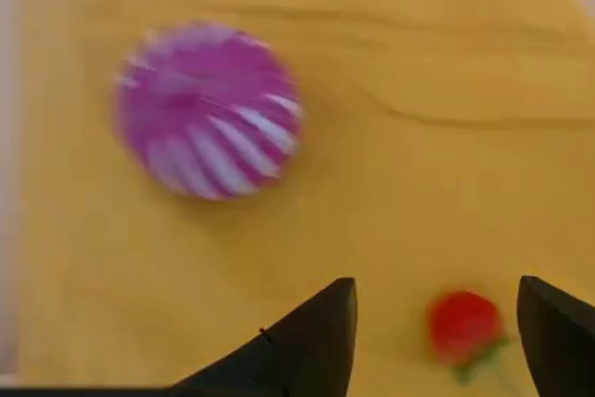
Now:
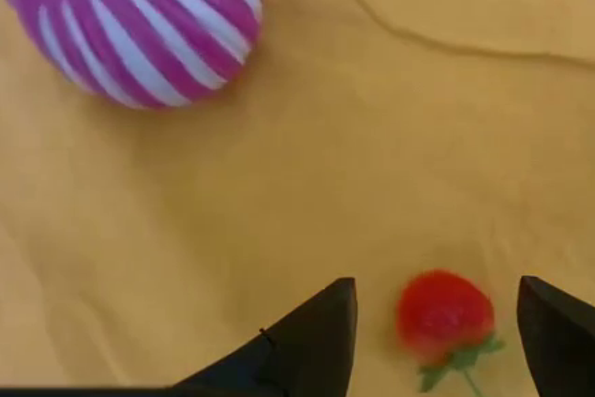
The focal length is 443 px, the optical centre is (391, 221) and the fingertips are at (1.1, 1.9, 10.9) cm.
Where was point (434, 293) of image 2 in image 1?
[455, 307]
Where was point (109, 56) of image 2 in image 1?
[199, 165]
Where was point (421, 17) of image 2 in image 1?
[415, 102]
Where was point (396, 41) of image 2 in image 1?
[398, 122]
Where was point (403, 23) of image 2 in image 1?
[402, 108]
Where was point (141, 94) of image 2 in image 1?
[219, 188]
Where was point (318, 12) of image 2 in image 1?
[341, 109]
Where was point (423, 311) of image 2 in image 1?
[449, 321]
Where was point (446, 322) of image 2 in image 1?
[468, 328]
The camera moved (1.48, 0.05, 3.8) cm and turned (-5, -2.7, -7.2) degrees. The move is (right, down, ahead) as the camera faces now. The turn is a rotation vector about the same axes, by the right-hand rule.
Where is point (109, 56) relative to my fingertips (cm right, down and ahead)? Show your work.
Same point in image 1: (199, 165)
Lens distortion: small
Without the rotation = (199, 165) rotated by (5, 2.7, 7.2) degrees = (231, 104)
Shift in x = 231 - 109 = 122 px
Pixels from centre = 231 - 391 = -160 px
Depth = (focal length * move right - pixels from centre * move ahead) / shift = (443 * 1.48 - (-160) * 3.8) / 122 = (655.64 - (-608)) / 122 = 1263.64 / 122 = 10.4 cm
Right of the camera ~ -6.8 cm
Down from the camera ~ -3.9 cm
Offset = (right, down, depth) - fingertips = (-6.8, -3.9, 10.4) - (1.1, 1.9, 10.9) = (-7.9, -5.8, -0.5) cm
If I closed now, would that point be between the fingertips? no
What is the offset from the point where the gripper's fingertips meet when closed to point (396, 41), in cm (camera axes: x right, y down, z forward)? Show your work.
Same point in image 1: (398, 122)
Lens distortion: small
Without the rotation = (398, 122) rotated by (5, 2.7, 7.2) degrees = (434, 83)
Shift in y = 83 - 41 = 42 px
Pixels from centre = 83 - 221 = -138 px
Depth = (focal length * move down - pixels from centre * move ahead) / shift = (443 * 0.05 - (-138) * 3.8) / 42 = (22.15 - (-524.4)) / 42 = 546.55 / 42 = 13.0 cm
Right of the camera = (x - centre x) * depth / focal length = (396 - 391) * 13.0 / 443 = 0.1 cm
Down from the camera = (y - centre y) * depth / focal length = (41 - 221) * 13.0 / 443 = -5.3 cm
Offset = (right, down, depth) - fingertips = (0.1, -5.3, 13.0) - (1.1, 1.9, 10.9) = (-1.0, -7.2, 2.1) cm
If I closed now, would that point be between the fingertips? no
